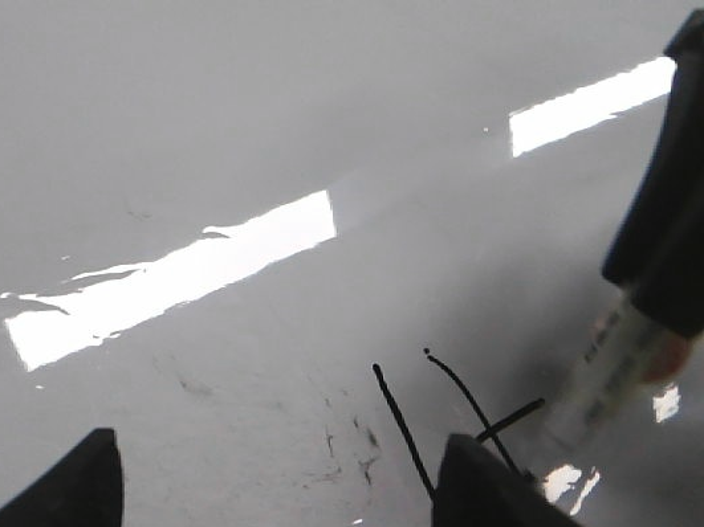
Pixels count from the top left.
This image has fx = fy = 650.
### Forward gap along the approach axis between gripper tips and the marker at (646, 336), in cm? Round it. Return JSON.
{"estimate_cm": 8}

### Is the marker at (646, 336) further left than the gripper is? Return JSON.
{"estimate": false}

